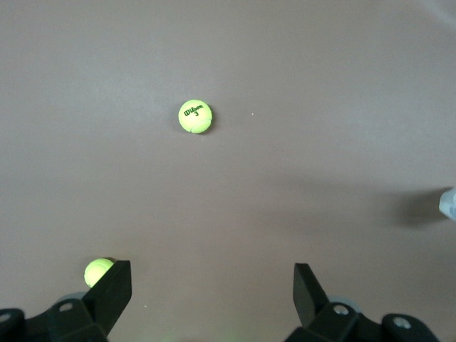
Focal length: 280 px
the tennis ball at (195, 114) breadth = 2.7 inches
